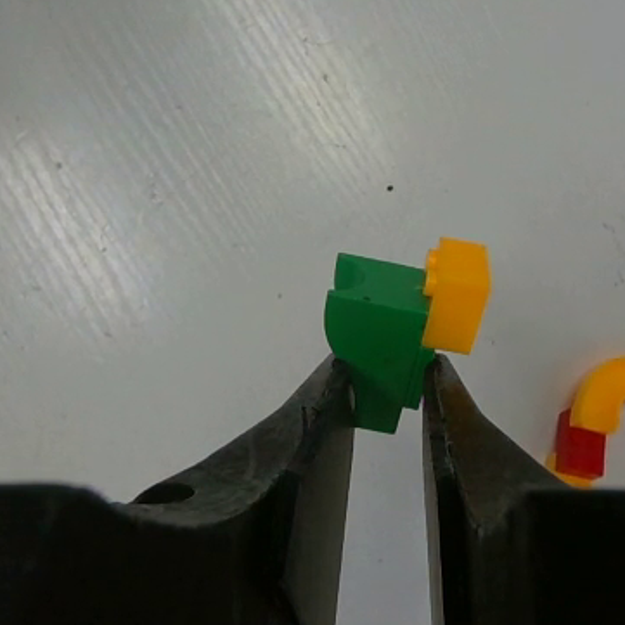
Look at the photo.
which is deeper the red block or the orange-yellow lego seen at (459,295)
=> The red block sits farther back.
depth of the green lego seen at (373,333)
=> It's 13.5cm away.
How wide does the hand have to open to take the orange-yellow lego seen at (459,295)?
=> Something like 1.2cm.
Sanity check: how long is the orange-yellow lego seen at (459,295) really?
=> About 2.2cm.
